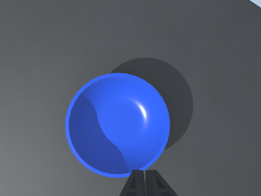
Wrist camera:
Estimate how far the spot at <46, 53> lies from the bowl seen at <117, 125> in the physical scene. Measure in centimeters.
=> about 9.9 cm
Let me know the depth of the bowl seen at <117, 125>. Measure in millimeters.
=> about 209 mm
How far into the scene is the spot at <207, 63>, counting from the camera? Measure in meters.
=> about 0.217 m
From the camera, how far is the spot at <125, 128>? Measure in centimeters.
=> about 20.9 cm
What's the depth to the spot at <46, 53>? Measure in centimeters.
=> about 21.0 cm
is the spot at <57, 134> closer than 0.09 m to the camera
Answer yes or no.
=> no
